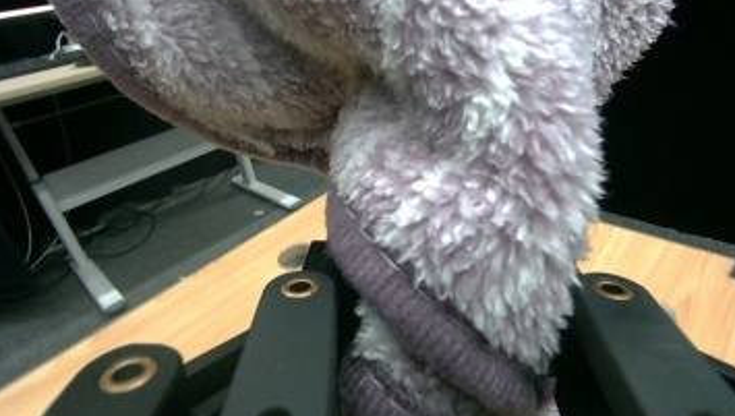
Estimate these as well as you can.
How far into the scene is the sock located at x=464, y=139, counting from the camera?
Approximately 6.4 cm

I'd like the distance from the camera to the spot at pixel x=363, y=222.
Approximately 7.1 cm

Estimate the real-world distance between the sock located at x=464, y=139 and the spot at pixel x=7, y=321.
Approximately 189.3 cm

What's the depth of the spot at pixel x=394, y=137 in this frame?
Approximately 7.1 cm

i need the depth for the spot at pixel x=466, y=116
Approximately 6.3 cm

